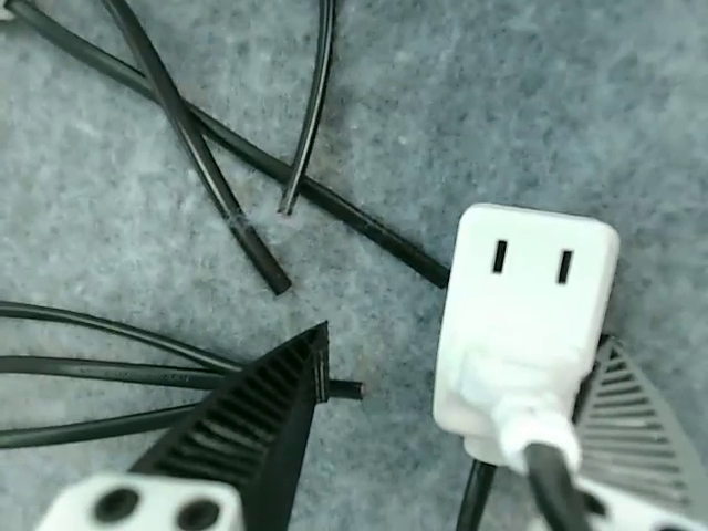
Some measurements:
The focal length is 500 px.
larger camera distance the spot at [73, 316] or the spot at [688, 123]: the spot at [73, 316]
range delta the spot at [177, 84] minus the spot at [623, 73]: 0.021 m
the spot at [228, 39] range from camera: 0.110 m
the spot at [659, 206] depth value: 0.096 m
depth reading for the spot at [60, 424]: 0.142 m
